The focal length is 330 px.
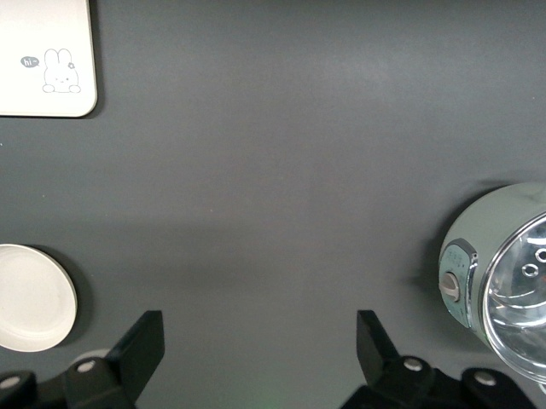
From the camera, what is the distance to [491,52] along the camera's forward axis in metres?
0.460

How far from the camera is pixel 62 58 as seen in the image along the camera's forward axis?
1.606 ft

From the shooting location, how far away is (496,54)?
1.509 ft

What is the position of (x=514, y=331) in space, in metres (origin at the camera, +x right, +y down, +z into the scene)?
(0.338, 0.178, 0.463)

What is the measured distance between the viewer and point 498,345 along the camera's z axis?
1.343ft

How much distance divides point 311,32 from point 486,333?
46.1 cm

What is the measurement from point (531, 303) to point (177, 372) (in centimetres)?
59.0

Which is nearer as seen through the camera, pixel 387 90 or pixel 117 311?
pixel 387 90

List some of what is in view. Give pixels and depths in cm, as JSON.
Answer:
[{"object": "table", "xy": [273, 187], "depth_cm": 51.7}, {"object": "plate", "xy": [34, 298], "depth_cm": 57.5}]

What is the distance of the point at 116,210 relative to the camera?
0.540 metres

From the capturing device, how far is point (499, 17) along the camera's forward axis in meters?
0.450

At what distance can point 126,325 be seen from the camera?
22.99 inches

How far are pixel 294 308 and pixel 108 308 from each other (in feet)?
1.076

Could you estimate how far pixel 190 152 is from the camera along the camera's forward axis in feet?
1.681

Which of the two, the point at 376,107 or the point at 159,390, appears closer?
the point at 376,107

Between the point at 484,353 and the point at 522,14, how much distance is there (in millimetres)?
528

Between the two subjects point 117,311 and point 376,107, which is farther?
point 117,311

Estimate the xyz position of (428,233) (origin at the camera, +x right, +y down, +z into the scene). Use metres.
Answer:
(0.243, 0.043, 0.520)
